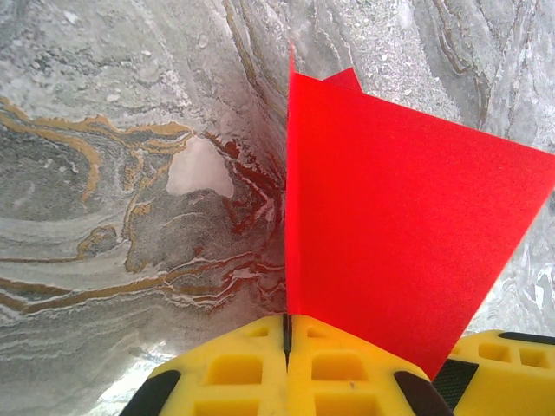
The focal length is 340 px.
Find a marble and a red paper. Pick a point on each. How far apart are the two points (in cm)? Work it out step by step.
Marble: at (143, 107), depth ~ 9.0 cm
Red paper: at (411, 207), depth ~ 9.4 cm
Offset across the image ~ 7.7 cm
Depth offset = 9.4 - 9.0 = 0.4 cm
Total distance = sqrt(offset across the image**2 + depth offset**2) = sqrt(7.7**2 + 0.4**2) = 7.7 cm
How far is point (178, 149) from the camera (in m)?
0.097
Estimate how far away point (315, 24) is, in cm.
12.5
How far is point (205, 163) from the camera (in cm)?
10.2
